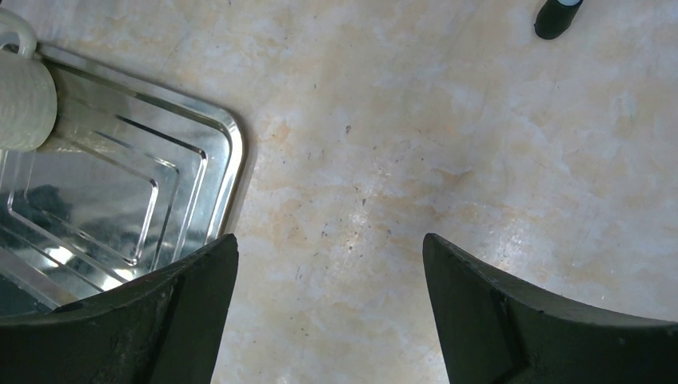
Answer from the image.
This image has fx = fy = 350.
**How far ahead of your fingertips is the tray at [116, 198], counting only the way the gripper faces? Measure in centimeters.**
13.8cm along the approach axis.

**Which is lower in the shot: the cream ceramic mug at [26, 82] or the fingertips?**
The fingertips are lower in the shot.

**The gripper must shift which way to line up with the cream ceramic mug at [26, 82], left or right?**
Left, judging by the image.

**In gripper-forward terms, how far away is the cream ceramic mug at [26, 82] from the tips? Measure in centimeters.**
Around 22.6cm forward.

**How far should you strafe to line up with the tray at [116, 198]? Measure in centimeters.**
Roughly 21.8cm to the left.

